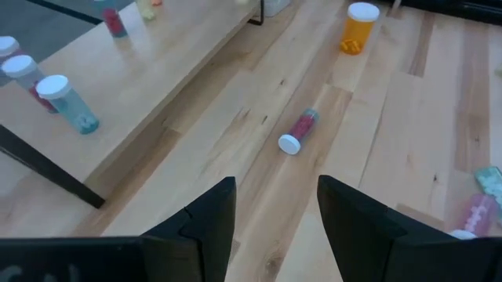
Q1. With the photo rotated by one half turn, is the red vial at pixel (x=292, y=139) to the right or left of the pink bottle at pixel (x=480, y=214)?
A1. Right.

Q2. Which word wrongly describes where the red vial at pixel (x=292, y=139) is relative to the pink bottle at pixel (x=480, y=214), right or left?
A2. Right.

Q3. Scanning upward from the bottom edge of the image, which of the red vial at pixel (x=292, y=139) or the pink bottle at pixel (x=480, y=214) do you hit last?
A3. The red vial.

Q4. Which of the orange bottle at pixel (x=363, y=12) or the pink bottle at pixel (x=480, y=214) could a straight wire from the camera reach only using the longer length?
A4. The orange bottle.

